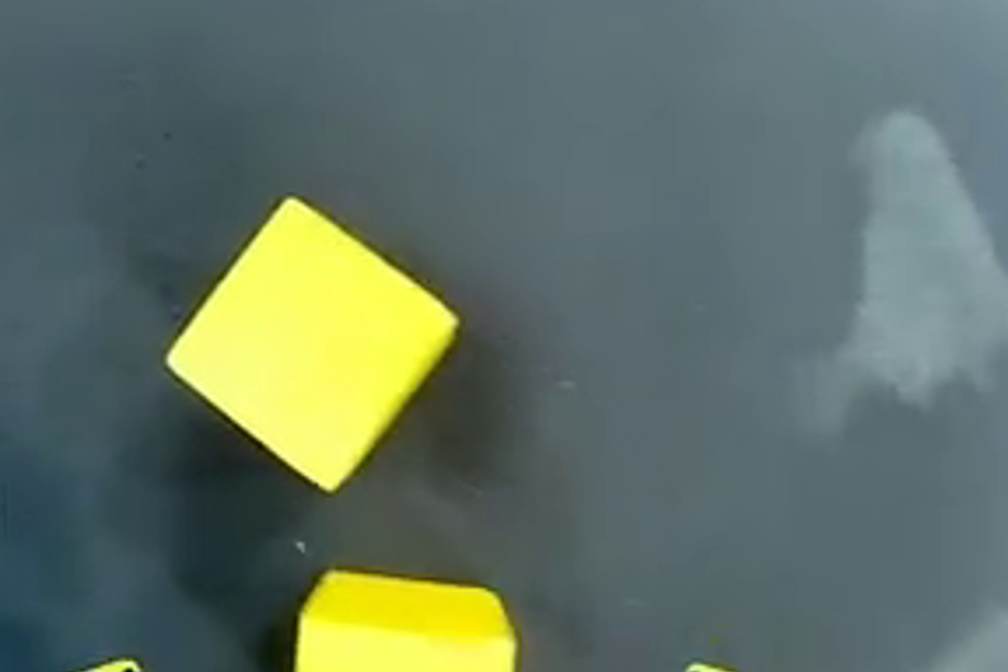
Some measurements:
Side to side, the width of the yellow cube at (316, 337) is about three centimetres.
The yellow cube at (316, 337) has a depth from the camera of ten centimetres.
